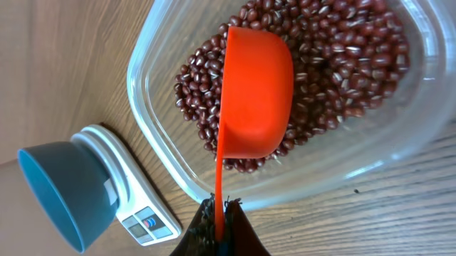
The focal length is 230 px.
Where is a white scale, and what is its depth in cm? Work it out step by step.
Position in the image: (144, 216)
Endpoints: (84, 128), (162, 241)
Size in the image = √((162 − 84)² + (241 − 128)²) = 137 px
Actual size ≈ 21.3 cm
Distance = focal length × actual size ÷ size in the image = 230 × 21.3 ÷ 137 = 35.8 cm
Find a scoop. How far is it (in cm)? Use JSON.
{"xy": [257, 89], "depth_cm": 9.5}
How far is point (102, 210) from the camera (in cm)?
30.4
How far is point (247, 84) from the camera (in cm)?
9.5
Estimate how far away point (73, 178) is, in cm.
28.0
